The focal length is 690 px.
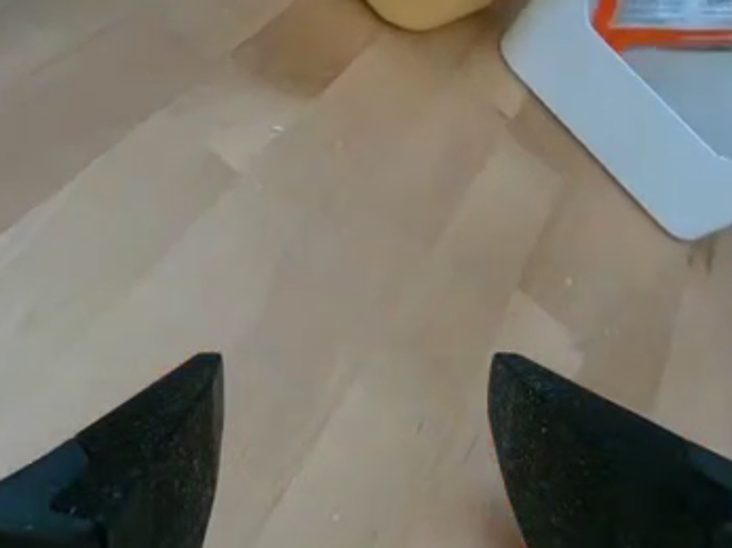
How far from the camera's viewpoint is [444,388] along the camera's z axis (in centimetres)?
31.4

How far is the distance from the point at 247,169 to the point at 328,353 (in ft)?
0.31

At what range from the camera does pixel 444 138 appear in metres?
0.40

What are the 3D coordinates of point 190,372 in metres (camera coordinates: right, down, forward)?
(-0.025, 0.014, 0.096)

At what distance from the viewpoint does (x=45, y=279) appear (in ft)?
0.81

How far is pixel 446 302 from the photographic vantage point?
1.113 feet

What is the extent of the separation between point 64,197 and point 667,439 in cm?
24.7

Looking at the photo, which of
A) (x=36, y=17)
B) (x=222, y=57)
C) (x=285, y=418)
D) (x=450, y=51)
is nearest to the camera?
(x=285, y=418)

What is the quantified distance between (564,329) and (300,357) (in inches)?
6.14

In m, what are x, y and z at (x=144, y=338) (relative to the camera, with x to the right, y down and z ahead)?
(-0.085, 0.025, 0.255)

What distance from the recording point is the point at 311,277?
30.7 cm

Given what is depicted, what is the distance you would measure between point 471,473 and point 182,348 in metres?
0.14

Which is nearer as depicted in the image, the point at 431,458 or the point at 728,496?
the point at 728,496

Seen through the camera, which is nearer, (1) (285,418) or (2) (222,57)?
(1) (285,418)

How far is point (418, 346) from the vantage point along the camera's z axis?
1.042 ft

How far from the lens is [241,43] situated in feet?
1.17

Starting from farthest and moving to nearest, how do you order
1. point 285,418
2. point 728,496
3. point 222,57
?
point 222,57 > point 285,418 > point 728,496

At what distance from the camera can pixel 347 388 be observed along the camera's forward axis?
0.29m

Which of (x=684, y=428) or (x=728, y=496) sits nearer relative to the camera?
(x=728, y=496)

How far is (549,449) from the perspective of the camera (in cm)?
8.8

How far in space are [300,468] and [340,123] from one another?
18.5 cm

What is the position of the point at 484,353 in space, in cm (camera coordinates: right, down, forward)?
(5.5, 3.8, 33.6)

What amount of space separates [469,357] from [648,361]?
0.401 feet
